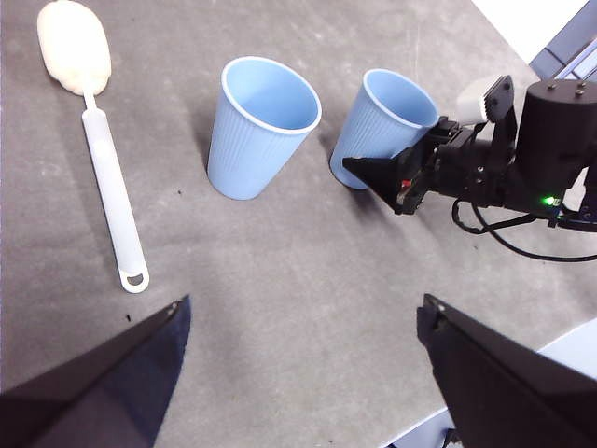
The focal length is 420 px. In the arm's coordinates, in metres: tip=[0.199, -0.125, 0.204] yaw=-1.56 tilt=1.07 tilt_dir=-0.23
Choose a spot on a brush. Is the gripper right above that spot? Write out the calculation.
Brush: pixel (102, 177)
Going straight down, the gripper lands at: (185, 438)
Gap right in the image ~ -0.099 m
Gap up in the image ~ 0.175 m
Image right, in the arm's axes = (cos(yaw), sin(yaw)) = (cos(-1.56), sin(-1.56)) = (0.011, -1.000)
Image up, in the arm's axes = (-sin(yaw), cos(yaw)) = (1.000, 0.011)
Move = gap right * image right + gap up * image up = -0.099 * (0.011, -1.000) + 0.175 * (1.000, 0.011) = (0.174, 0.101) m
New position = tip + move = (0.199, -0.125) + (0.174, 0.101) = (0.373, -0.024) m
Distance to move = sqrt(0.174**2 + 0.101**2) = 0.201 m
Lined up (within 0.02 m)? 0.201 >= 0.02, so no
